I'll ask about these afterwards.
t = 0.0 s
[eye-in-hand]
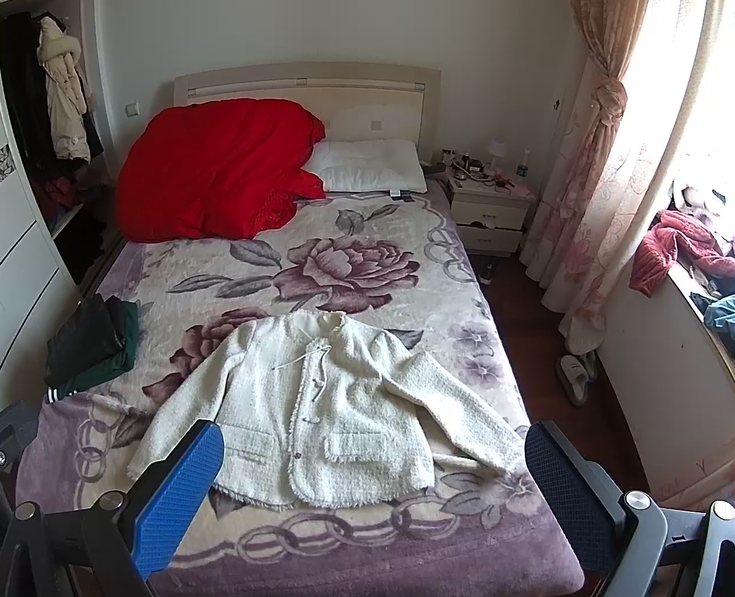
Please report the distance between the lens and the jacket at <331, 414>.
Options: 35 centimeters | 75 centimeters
75 centimeters
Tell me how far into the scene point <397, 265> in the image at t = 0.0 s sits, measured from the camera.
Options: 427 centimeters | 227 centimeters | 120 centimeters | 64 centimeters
120 centimeters
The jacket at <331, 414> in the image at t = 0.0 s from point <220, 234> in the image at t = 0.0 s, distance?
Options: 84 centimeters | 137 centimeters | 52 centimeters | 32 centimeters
84 centimeters
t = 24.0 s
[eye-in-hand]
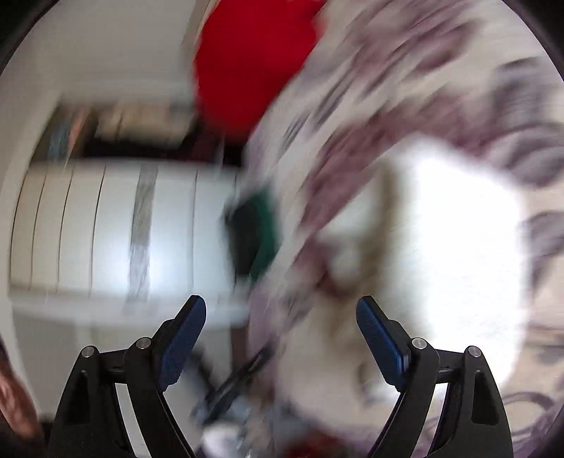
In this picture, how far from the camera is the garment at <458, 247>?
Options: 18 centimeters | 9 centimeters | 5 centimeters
18 centimeters
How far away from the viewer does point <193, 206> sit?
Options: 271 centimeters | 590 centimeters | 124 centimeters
124 centimeters
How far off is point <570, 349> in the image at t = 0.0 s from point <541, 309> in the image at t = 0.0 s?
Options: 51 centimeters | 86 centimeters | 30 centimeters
30 centimeters
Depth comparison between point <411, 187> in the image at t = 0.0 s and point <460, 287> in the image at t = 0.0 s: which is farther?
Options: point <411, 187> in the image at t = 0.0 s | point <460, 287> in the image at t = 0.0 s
point <411, 187> in the image at t = 0.0 s
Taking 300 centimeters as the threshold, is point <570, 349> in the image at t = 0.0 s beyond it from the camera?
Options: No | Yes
No
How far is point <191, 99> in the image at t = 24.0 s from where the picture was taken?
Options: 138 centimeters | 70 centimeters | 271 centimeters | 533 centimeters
138 centimeters
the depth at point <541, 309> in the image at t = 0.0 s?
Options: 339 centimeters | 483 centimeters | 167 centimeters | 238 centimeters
167 centimeters
